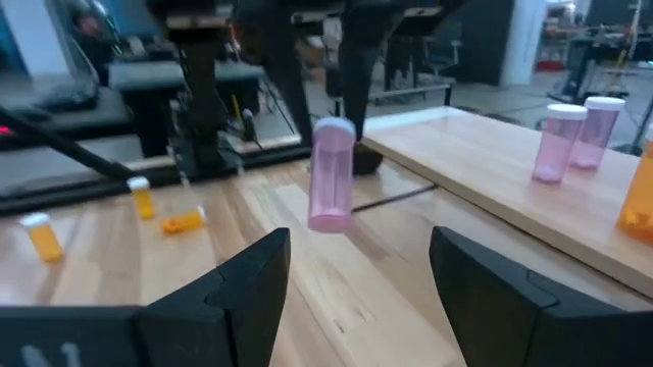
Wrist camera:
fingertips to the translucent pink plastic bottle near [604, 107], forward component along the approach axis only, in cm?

18.7 centimeters

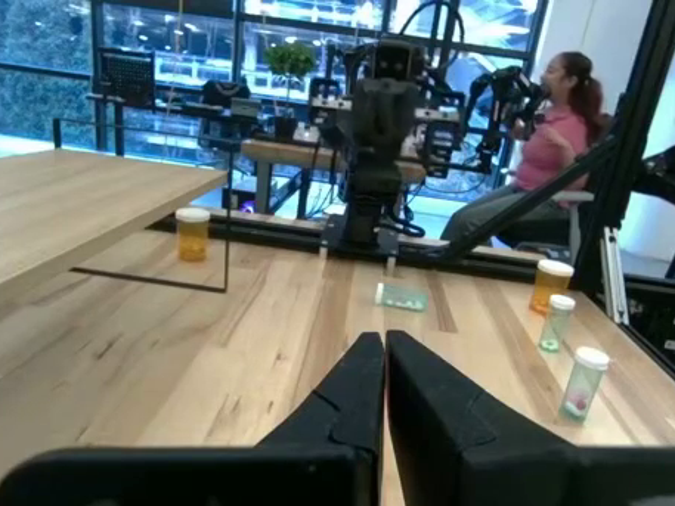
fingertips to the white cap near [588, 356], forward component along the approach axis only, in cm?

26.3 centimeters

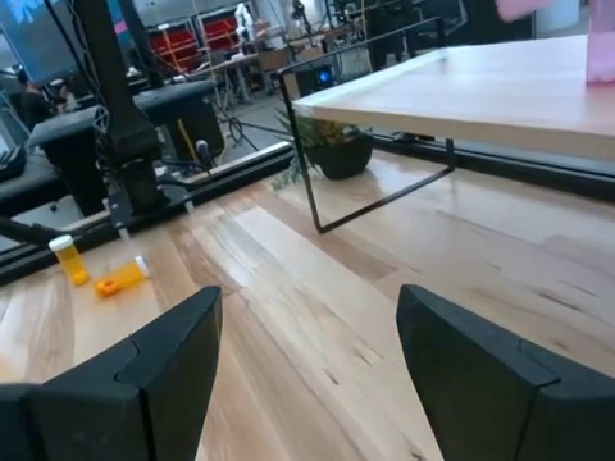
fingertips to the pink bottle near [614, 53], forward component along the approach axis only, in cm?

12.7 centimeters

